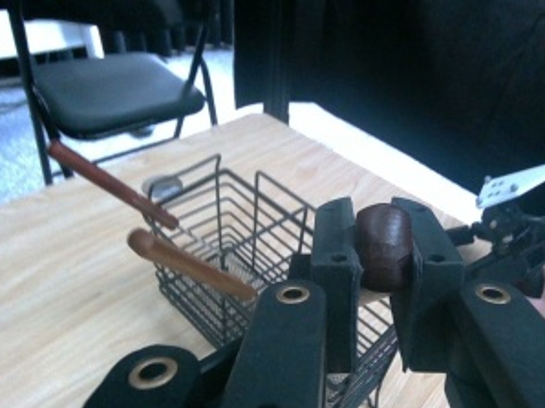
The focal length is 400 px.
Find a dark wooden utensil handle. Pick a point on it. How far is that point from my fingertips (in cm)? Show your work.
Where the fingertips would meet: at (366, 246), depth ≈ 11.4 cm
Dark wooden utensil handle: at (381, 247), depth ≈ 8.5 cm
Forward = object depth − fingertip depth = 8.5 − 11.4 = -2.9 cm
Right of the fingertips ≈ 0.1 cm
Down from the fingertips ≈ -0.1 cm
Distance = √(forward² + right² + down²) = √((-2.9)² + 0.1² + (-0.1)²) = 2.9 cm
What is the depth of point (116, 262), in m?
0.409
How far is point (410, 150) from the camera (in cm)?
153.0
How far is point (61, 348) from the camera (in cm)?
33.3
